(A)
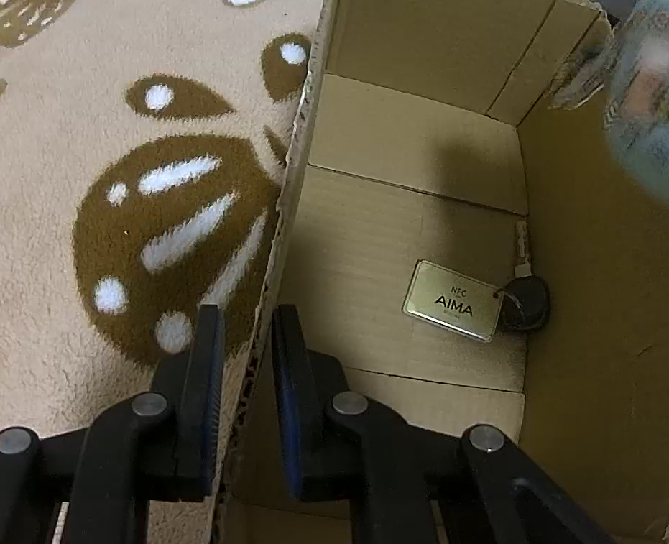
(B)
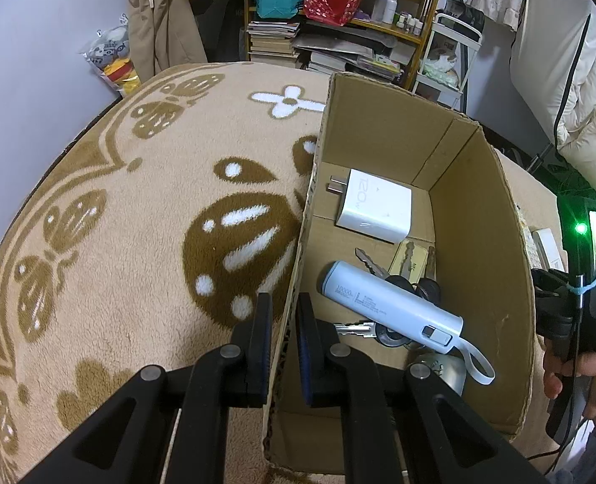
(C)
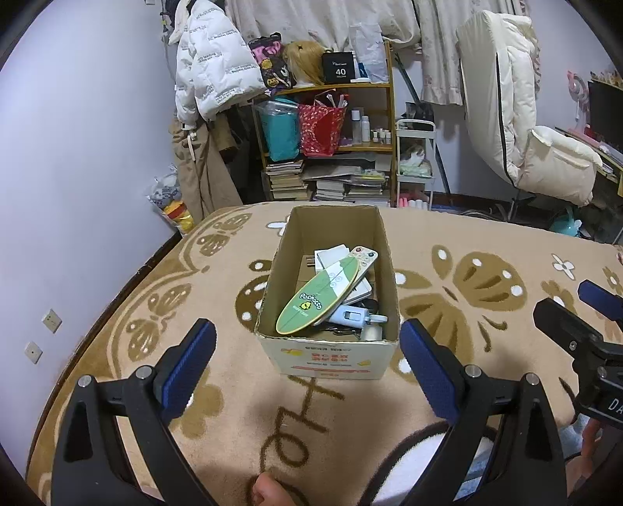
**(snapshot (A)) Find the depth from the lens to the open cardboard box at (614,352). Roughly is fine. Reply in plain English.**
The open cardboard box at (614,352) sits about 15 cm away.

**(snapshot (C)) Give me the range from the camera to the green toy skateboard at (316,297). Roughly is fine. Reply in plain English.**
The depth is 29 cm.

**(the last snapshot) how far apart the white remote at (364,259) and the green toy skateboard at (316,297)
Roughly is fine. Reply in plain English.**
About 9 cm apart.

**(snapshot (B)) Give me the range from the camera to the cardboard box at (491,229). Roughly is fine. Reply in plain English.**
Estimated at 15 cm.

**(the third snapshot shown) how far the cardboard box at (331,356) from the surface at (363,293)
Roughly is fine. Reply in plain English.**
12 cm

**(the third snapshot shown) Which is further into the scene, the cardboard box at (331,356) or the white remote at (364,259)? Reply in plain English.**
My answer is the white remote.

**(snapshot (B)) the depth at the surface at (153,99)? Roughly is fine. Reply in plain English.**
Estimated at 32 cm.

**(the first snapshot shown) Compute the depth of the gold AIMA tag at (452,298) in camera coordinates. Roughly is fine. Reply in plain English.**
The gold AIMA tag at (452,298) sits about 21 cm away.

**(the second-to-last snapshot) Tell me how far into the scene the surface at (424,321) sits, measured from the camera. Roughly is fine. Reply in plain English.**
Depth: 15 cm.

